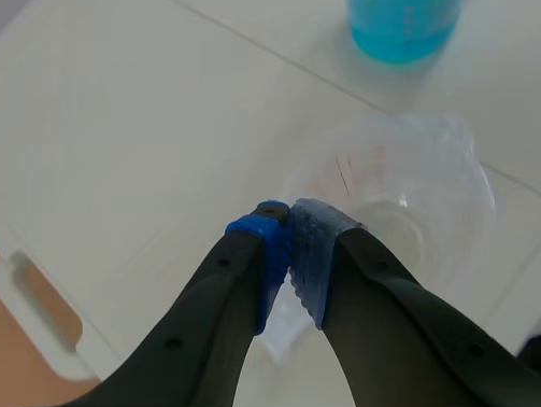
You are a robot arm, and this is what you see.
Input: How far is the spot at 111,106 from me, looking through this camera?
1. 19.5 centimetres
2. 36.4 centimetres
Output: 2.
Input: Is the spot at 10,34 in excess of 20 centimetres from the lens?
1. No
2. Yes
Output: 2.
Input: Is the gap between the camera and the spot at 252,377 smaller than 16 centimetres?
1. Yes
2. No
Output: 2.
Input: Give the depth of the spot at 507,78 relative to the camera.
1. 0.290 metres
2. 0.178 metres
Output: 1.
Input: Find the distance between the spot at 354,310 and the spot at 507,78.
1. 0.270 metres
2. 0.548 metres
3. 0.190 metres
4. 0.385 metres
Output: 1.
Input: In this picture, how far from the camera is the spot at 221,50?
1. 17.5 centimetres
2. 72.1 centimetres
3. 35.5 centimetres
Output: 3.
